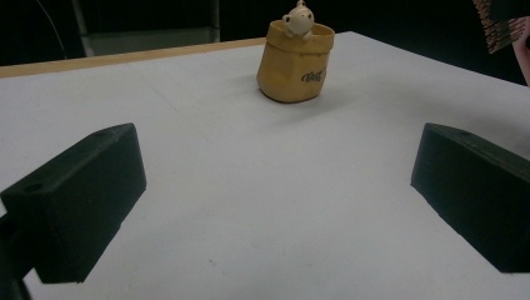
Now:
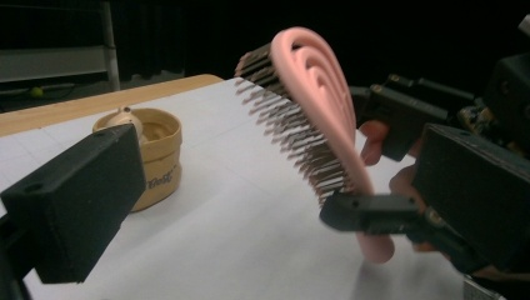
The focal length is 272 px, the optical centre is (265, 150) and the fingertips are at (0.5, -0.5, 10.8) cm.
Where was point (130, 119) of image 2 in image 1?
[307, 10]
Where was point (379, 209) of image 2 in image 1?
out of view
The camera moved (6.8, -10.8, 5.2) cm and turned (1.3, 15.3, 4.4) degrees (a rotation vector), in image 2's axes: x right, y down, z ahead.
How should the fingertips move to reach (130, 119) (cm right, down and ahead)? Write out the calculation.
Match in image 1: (307, 10)
Lens distortion: small
With the camera's turn undone = (307, 10) rotated by (-1.3, -15.3, -4.4) degrees = (223, 18)
Parallax in y = 18 - 119 = -101 px
Pixels from centre = 18 - 150 = -132 px
Depth = (focal length * move down - pixels from centre * move ahead) / parallax = (272 * (-10.8) - (-132) * 5.2) / (-101) = (-2937.6 - (-686.4)) / (-101) = -2251.2 / (-101) = 22.3 cm
Right of the camera = (x - centre x) * depth / focal length = (130 - 265) * 22.3 / 272 = -11.1 cm
Down from the camera = (y - centre y) * depth / focal length = (119 - 150) * 22.3 / 272 = -2.5 cm
Offset = (right, down, depth) - fingertips = (-11.1, -2.5, 22.3) - (0.5, -0.5, 10.8) = (-11.6, -2.0, 11.5) cm
Between the fingers? no
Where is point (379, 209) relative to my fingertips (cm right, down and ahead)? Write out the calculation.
Match in image 1: out of view, so can't triangulate
Estimated depth ~ 12.0 cm
Right of the camera = (x - centre x) * depth / focal length = (379 - 265) * 12.0 / 272 = 5.0 cm
Down from the camera = (y - centre y) * depth / focal length = (209 - 150) * 12.0 / 272 = 2.6 cm
Offset = (right, down, depth) - fingertips = (5.0, 2.6, 12.0) - (0.5, -0.5, 10.8) = (4.5, 3.1, 1.2) cm
Between the fingers? no
